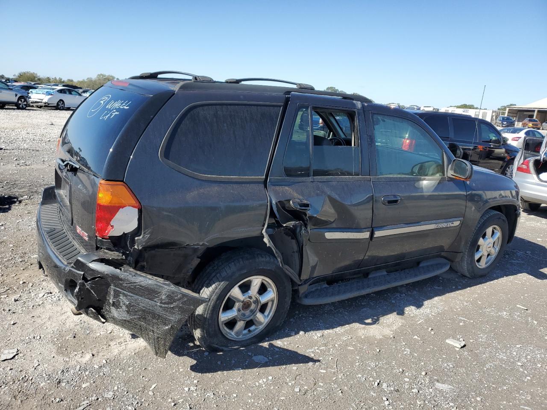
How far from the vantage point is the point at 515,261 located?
19.0ft

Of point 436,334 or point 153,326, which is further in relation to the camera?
point 436,334

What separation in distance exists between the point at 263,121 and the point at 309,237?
96cm

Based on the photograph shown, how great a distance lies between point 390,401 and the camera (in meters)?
2.88

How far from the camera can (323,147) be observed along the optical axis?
3561 millimetres

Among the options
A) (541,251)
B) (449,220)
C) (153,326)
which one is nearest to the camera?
(153,326)

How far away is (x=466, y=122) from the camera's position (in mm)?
10344

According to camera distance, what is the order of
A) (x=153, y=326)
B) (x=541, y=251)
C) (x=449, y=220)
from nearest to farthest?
(x=153, y=326) → (x=449, y=220) → (x=541, y=251)

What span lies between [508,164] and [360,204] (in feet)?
29.8

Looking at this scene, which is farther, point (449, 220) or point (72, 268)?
point (449, 220)

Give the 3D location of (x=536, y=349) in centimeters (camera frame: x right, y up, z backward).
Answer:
(222, -122, -364)

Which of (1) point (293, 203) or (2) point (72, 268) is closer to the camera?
(2) point (72, 268)

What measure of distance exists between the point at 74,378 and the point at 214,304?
101 cm

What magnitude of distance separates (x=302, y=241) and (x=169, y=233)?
1069 mm

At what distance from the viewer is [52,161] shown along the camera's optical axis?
31.3ft

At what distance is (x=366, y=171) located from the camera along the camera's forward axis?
3727mm

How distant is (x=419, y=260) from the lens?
4.43 meters

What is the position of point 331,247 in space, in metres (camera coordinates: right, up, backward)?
(0.48, -0.35, -3.56)

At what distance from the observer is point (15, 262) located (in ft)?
14.2

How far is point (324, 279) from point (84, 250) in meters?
1.96

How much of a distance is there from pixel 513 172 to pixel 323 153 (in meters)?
6.68

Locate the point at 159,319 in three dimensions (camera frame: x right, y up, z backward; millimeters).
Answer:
(-717, -717, -2701)

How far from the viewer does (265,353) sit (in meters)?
3.30
